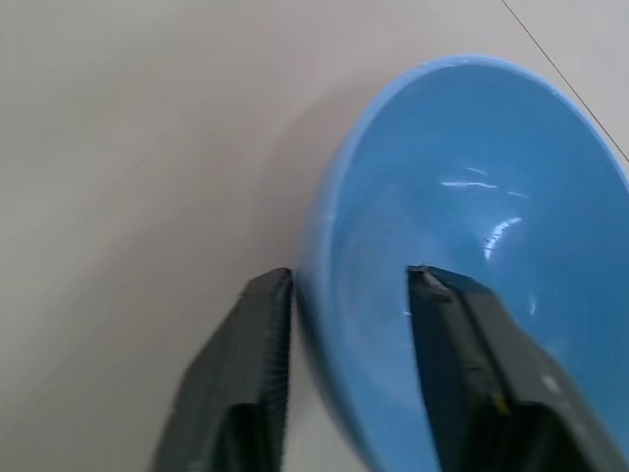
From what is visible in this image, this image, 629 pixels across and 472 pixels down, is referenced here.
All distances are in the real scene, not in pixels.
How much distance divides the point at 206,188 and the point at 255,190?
0.058 ft

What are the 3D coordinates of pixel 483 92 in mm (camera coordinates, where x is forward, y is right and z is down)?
(125, 52, -45)

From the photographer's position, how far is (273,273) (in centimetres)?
8.7

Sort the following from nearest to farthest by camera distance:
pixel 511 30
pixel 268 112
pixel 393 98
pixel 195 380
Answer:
pixel 195 380 < pixel 393 98 < pixel 268 112 < pixel 511 30

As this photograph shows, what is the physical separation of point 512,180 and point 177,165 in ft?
0.408

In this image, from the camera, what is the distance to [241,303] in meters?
0.077

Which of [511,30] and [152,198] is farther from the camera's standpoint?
[511,30]

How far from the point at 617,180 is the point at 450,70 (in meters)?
0.088

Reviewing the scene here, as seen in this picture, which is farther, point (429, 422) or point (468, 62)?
point (468, 62)

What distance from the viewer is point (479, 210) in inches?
6.32

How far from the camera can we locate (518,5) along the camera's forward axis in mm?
275

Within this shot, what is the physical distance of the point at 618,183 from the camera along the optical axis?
0.151m

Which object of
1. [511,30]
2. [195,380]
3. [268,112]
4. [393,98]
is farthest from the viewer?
[511,30]

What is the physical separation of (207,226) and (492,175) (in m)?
0.107

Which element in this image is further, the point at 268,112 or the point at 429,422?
the point at 268,112

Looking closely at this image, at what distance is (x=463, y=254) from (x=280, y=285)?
99 mm

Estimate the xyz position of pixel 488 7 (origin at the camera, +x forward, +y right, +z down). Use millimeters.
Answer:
(257, 111, -146)

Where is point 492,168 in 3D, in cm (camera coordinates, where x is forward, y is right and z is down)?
(15.2, 6.7, -2.5)

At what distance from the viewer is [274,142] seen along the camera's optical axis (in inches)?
6.21

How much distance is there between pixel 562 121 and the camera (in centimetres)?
14.2

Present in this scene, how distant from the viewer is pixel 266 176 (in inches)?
5.99

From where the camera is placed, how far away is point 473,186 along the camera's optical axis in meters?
0.155
